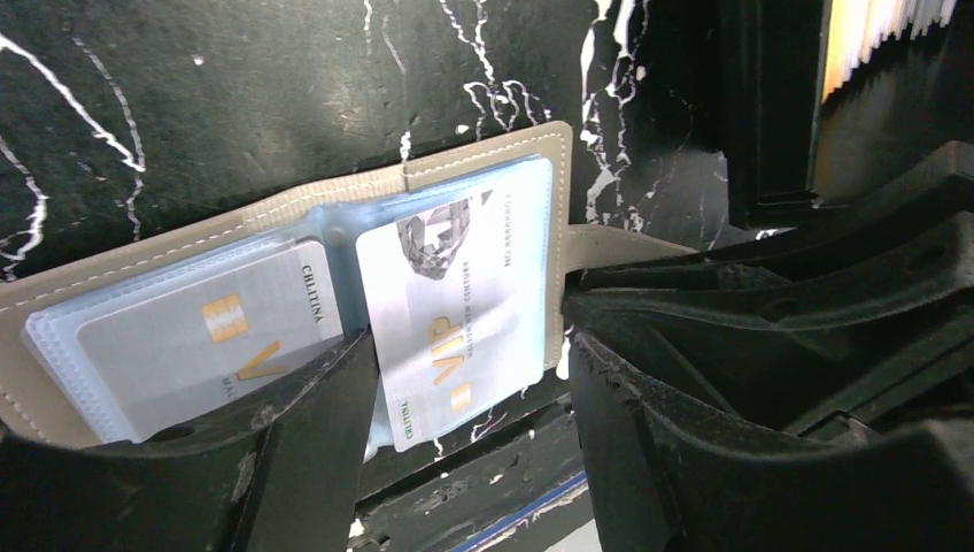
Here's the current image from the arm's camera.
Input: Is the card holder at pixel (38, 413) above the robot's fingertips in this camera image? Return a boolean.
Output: False.
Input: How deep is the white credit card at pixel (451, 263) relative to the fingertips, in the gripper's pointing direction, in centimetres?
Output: The white credit card at pixel (451, 263): 1.8 cm.
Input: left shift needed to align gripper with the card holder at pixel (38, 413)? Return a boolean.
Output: True
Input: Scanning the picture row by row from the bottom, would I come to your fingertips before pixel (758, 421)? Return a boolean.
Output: False.
